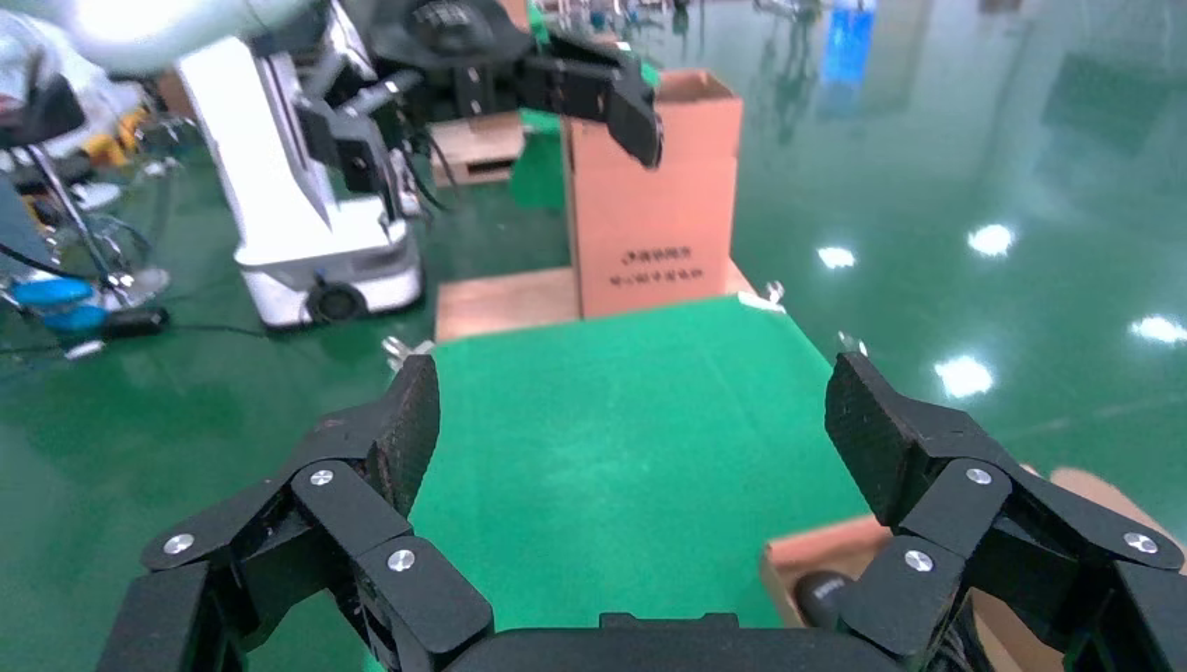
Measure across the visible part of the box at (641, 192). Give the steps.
Actual size ≈ 38.9 cm
Opposite edges: (567, 200), (735, 184)
Size in pixels = sqrt((735 - 567)^2 + (200 - 184)^2) = 169 px
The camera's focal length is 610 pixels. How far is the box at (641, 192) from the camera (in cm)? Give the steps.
Depth = focal length * actual size / size in pixels = 610 * 38.9 / 169 = 140.4 cm
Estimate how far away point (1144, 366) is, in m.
1.622
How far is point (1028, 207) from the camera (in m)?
2.339
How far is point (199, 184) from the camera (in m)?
3.173
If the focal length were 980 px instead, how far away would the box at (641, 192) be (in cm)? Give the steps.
Depth = focal length * actual size / size in pixels = 980 * 38.9 / 169 = 225.6 cm
